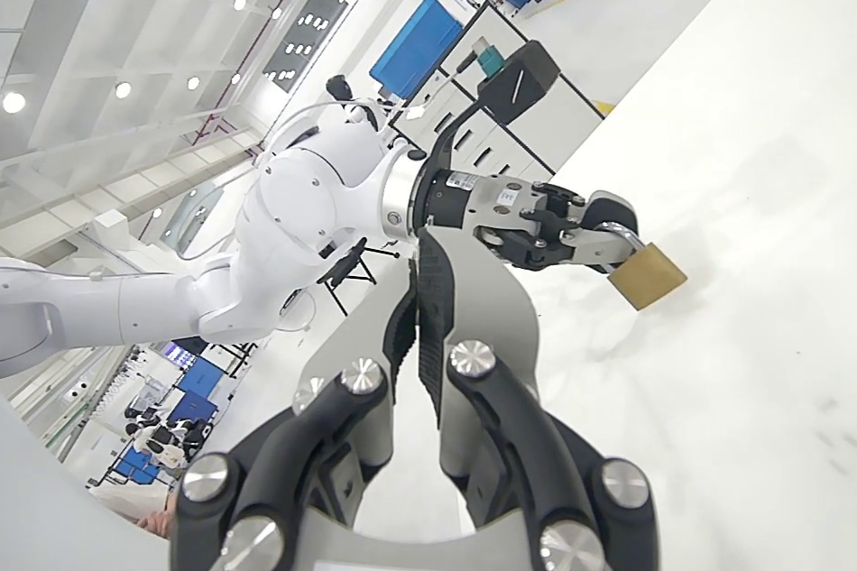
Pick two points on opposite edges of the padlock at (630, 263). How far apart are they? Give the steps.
Physical span ≈ 3.8 cm
Edges: (612, 282), (650, 243)
Apparent span = √((650 - 612)² + (282 - 243)²) = 54 px
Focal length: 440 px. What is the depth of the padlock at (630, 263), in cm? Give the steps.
Distance from the camera = focal length × physical span / apparent span = 440 × 3.8 / 54 = 31.0 cm
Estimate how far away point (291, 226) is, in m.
0.366
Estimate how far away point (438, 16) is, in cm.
190.1
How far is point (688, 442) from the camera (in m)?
0.230
